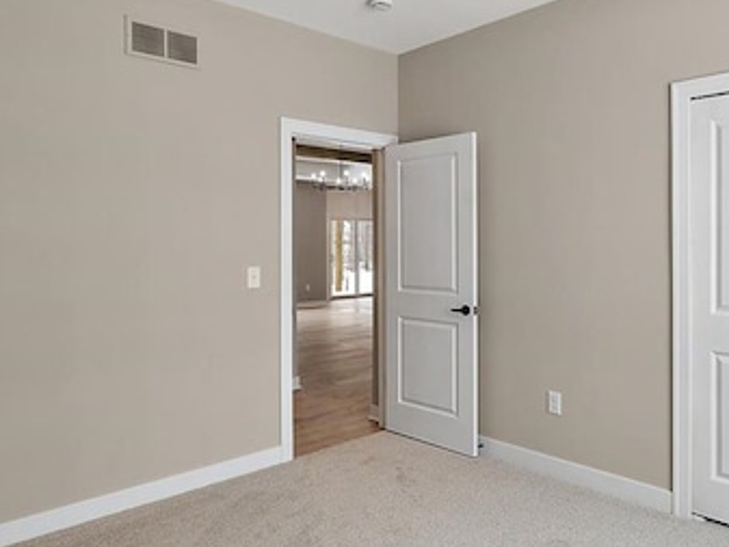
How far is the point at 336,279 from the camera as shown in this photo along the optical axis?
13.8 meters

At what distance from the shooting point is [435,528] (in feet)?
9.55

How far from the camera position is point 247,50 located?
12.2ft

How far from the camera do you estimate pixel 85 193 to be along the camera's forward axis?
319cm

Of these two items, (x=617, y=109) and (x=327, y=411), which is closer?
(x=617, y=109)

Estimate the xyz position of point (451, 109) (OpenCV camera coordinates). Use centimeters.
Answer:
(60, -111, 406)

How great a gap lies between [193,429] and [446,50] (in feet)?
9.34

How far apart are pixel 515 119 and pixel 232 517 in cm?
270

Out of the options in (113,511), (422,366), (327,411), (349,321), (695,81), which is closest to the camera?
(695,81)

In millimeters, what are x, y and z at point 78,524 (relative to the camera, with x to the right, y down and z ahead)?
(-1360, 1210, 3181)

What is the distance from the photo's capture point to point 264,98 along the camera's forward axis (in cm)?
379

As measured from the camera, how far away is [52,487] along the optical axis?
3.13 m

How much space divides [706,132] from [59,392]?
3.33 metres

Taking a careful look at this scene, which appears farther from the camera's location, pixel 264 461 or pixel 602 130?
pixel 264 461

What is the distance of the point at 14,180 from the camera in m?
2.99

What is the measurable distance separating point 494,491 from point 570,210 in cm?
161

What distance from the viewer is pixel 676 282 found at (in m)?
2.86

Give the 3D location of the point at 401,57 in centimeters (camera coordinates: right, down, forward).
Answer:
(29, -158, 443)

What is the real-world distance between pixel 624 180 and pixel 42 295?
293 cm

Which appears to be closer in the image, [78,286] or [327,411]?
[78,286]

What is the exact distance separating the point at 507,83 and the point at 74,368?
2847 mm

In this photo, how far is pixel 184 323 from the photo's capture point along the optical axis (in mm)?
3535

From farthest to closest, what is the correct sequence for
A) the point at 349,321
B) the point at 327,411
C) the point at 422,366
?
the point at 349,321 > the point at 327,411 > the point at 422,366
